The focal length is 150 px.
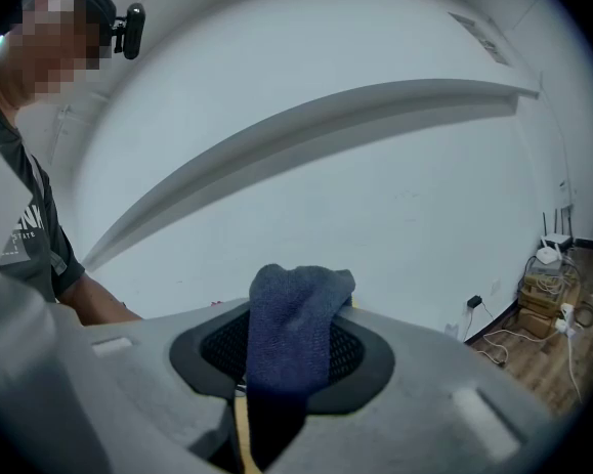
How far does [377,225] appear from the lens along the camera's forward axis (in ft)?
1.912

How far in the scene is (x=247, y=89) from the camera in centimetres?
42.3

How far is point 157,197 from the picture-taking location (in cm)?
63.1

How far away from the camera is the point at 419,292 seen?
1.945 feet

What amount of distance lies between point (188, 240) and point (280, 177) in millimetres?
574

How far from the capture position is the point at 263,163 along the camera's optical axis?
1.977 ft

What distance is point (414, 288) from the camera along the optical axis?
0.594 metres

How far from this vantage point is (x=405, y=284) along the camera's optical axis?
0.598 metres

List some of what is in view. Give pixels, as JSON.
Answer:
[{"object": "cloth", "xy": [303, 290]}]

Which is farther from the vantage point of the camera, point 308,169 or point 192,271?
point 192,271

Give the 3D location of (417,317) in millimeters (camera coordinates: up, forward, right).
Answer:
(-400, 610, 586)

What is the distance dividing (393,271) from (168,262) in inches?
46.58

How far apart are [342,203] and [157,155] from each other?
880 millimetres

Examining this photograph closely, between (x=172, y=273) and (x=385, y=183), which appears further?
(x=172, y=273)

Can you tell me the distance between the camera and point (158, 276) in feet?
2.589

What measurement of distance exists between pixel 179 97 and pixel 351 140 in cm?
85.2

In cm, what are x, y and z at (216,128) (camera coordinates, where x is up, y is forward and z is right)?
(40.6, 45.6, -29.8)
